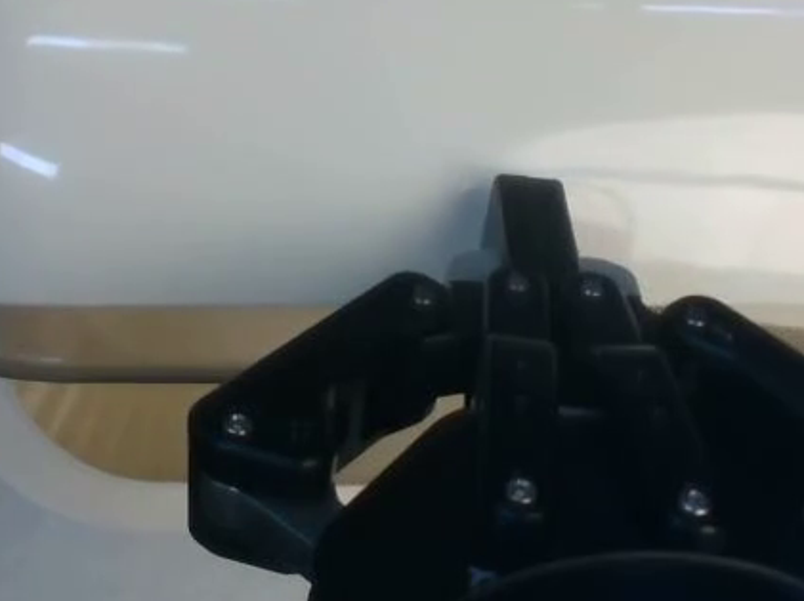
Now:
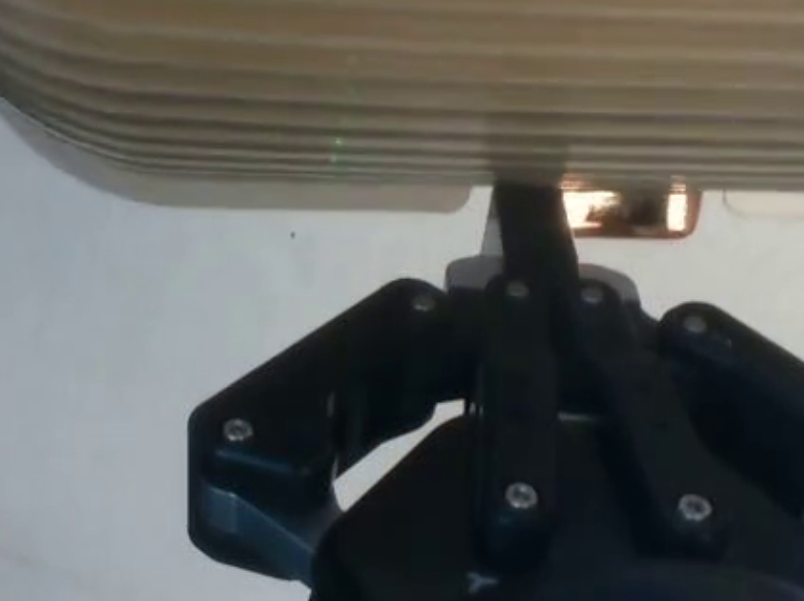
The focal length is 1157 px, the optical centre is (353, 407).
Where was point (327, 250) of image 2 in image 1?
out of view
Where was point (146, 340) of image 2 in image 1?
out of view
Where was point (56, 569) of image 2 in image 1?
out of view
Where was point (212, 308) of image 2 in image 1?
out of view
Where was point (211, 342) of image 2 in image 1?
out of view
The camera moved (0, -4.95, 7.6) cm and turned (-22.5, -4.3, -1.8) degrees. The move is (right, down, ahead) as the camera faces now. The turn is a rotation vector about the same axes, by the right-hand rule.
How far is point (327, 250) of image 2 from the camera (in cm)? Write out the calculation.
Match in image 1: out of view, so can't triangulate
Estimated depth ≈ 53.6 cm
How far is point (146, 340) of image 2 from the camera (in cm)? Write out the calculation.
Match in image 1: out of view, so can't triangulate
Estimated depth ≈ 57.8 cm
